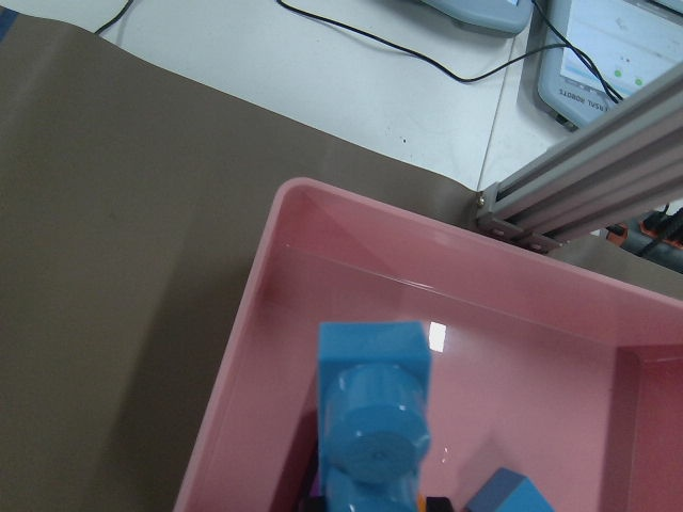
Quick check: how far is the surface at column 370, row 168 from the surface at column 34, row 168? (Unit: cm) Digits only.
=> 23.0
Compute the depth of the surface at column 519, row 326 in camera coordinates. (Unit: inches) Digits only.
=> 14.8
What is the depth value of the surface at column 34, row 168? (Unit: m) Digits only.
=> 0.324
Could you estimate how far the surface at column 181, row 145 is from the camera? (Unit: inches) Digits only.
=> 13.8
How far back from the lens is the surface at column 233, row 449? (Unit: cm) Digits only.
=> 31.1
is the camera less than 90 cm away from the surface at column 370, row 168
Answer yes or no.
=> Yes
